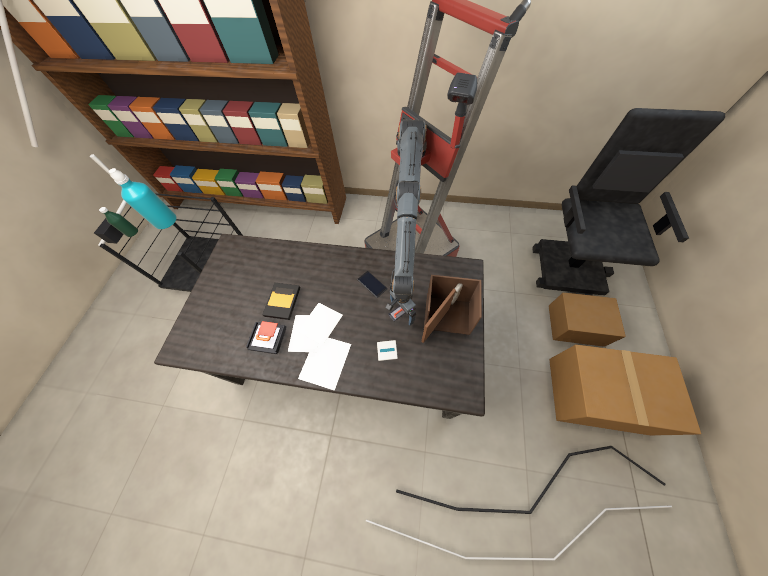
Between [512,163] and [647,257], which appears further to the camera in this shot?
[512,163]

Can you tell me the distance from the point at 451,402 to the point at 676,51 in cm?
223.0

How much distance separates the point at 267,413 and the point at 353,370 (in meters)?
0.994

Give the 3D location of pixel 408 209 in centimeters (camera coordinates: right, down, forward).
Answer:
(10.1, -32.3, 117.6)

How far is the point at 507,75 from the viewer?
1770 millimetres

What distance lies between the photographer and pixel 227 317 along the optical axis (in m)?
1.466

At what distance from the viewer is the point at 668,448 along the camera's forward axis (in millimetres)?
1718

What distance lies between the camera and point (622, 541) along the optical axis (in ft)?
5.017

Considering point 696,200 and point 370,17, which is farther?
point 696,200

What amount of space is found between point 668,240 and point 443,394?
2175mm

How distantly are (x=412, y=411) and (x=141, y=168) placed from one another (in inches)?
117.01

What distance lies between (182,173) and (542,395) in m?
3.335

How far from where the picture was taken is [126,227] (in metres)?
1.826

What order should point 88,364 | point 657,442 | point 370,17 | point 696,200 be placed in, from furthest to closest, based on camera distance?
point 88,364 > point 696,200 > point 657,442 > point 370,17

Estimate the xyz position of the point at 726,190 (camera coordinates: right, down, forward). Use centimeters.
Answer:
(207.5, -59.1, 172.9)

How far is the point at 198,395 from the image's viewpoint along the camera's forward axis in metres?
1.988

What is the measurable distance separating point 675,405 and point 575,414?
0.486 meters

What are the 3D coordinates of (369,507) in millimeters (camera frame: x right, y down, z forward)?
(-84, 1267, 1648)

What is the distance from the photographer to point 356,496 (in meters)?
1.675

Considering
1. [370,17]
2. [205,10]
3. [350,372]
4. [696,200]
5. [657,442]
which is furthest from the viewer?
[696,200]

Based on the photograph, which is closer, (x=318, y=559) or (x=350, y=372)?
(x=350, y=372)

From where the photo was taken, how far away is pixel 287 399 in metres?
1.949

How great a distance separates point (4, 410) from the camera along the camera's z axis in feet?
6.323
